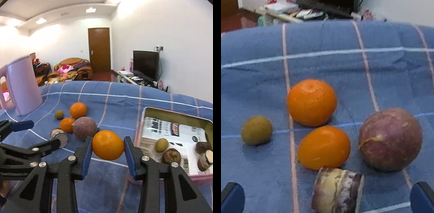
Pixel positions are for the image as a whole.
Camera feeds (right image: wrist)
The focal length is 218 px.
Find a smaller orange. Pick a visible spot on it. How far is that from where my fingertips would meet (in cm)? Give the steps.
Where the fingertips would meet: pixel (326, 180), depth ≈ 13.1 cm
Smaller orange: pixel (324, 147), depth ≈ 15.8 cm
Ahead = object depth - fingertip depth = 15.8 - 13.1 = 2.7 cm
Right of the fingertips ≈ -0.1 cm
Down from the fingertips ≈ -1.8 cm
Distance = √(ahead² + right² + down²) = √(2.7² + (-0.1)² + (-1.8)²) = 3.2 cm
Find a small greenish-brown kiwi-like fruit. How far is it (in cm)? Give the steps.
Location: (257, 130)
Edges: (256, 115), (256, 145)
Apparent size = 145 - 115 = 30 px
Real size ≈ 2.7 cm
Depth = focal length × real size / apparent size = 218 × 2.7 / 30 = 19.6 cm
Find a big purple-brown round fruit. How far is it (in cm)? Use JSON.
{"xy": [390, 138], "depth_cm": 14.3}
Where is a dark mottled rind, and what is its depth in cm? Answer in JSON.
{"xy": [337, 195], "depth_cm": 12.5}
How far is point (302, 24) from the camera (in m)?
0.253
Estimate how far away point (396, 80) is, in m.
0.241
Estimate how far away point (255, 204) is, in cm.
14.7
